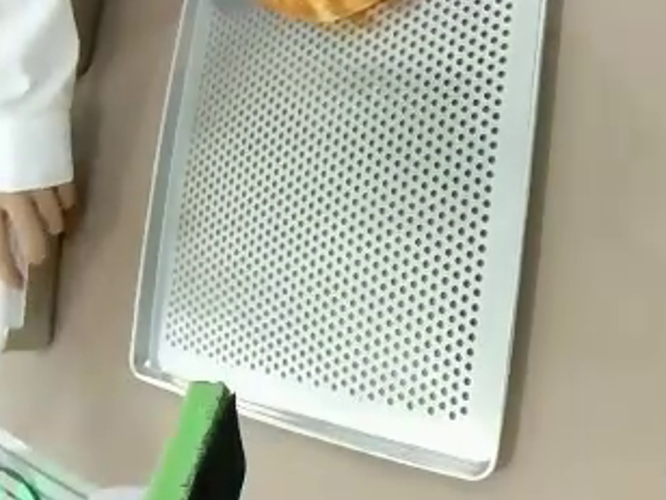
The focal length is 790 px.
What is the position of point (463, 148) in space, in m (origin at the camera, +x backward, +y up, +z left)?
(-0.435, 0.057, -0.073)

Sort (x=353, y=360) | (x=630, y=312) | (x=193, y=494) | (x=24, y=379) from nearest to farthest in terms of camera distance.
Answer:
(x=193, y=494) < (x=630, y=312) < (x=353, y=360) < (x=24, y=379)

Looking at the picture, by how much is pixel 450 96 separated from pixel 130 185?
11.79 inches

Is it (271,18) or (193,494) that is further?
(271,18)

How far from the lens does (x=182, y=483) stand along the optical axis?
0.112 m

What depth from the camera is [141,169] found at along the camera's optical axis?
0.619 metres

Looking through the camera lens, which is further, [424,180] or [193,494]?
[424,180]

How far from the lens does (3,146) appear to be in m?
0.556

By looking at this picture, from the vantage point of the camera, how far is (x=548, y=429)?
39.2cm

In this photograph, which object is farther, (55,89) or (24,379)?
(24,379)

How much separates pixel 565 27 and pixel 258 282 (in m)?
0.259

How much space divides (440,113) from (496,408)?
17.0cm

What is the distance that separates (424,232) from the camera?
44.8 centimetres

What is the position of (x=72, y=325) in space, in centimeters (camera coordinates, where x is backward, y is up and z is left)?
(-66.8, -6.9, 23.1)

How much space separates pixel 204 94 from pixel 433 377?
0.923 feet

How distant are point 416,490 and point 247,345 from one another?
156 mm

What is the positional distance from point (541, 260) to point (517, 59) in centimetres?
11.3

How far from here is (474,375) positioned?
16.54 inches

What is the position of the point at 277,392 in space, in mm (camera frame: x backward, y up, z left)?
(-509, -93, 37)

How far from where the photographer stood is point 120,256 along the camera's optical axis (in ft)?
2.060

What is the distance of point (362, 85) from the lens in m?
0.485

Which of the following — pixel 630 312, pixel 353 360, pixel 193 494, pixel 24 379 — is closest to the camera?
pixel 193 494

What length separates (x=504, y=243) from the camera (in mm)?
414
